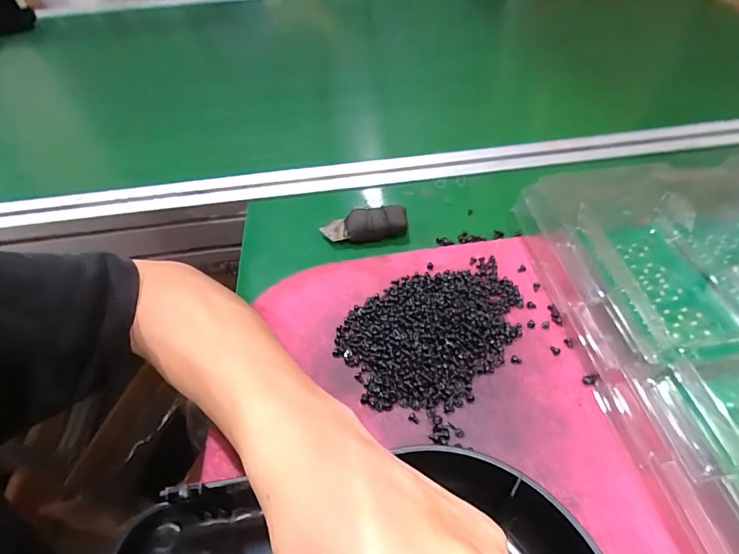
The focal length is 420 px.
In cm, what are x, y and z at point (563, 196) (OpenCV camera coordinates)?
(15.3, -6.3, 33.0)

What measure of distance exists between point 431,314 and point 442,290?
0.076 ft

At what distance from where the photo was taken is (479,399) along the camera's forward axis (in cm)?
25.5

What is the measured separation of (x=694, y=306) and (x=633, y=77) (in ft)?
3.12

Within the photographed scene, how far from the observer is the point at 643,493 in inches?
8.50

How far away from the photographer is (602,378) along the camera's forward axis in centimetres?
25.5

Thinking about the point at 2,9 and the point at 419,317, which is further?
the point at 2,9

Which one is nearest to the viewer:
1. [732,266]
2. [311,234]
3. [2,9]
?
[732,266]

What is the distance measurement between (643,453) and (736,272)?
0.479 feet

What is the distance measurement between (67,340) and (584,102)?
120.3 cm

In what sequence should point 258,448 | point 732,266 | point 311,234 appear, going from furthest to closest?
point 311,234, point 732,266, point 258,448

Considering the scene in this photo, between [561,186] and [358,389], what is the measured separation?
225 millimetres

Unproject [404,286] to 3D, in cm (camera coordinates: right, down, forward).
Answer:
(2.6, 0.7, 30.8)

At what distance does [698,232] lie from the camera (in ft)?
0.98

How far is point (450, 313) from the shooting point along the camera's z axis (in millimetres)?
280

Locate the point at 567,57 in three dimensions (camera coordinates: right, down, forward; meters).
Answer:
(0.446, -0.494, 0.943)

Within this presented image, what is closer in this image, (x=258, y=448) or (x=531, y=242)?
(x=258, y=448)

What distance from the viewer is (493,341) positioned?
276mm

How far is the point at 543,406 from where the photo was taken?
250 mm

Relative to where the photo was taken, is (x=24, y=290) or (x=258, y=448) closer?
(x=258, y=448)

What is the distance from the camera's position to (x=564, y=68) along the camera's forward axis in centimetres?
99.3

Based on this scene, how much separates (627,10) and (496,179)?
27.75 inches

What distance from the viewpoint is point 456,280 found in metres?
0.30
